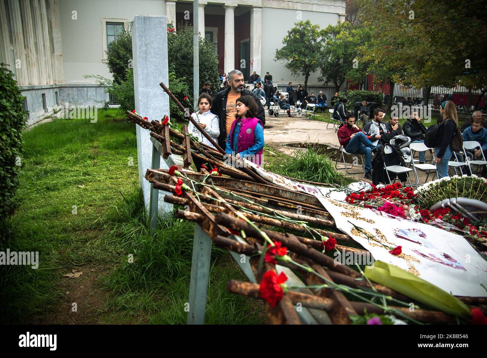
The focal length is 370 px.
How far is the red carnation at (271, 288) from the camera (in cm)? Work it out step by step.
Edges: (272, 270), (272, 307)
Real size ~ 13.6 cm
Size in the image = 307 - 270 = 37 px
Distance from the camera = focal length * real size / size in the image = 370 * 13.6 / 37 = 136.0 cm
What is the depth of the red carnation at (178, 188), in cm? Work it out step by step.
Edges: (179, 178), (178, 195)
Real size ~ 10.6 cm
Size in the image = sqrt((179 - 178)**2 + (195 - 178)**2) = 17 px
Distance from the camera = focal length * real size / size in the image = 370 * 10.6 / 17 = 230.7 cm
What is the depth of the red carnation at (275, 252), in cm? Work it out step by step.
Edges: (264, 261), (282, 245)
Real size ~ 10.3 cm
Size in the image = sqrt((282 - 264)**2 + (261 - 245)**2) = 24 px
Distance from the camera = focal length * real size / size in the image = 370 * 10.3 / 24 = 158.8 cm
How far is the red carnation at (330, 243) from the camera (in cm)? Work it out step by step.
Edges: (329, 236), (329, 251)
Real size ~ 8.2 cm
Size in the image = 251 - 236 = 15 px
Distance from the camera = focal length * real size / size in the image = 370 * 8.2 / 15 = 202.3 cm
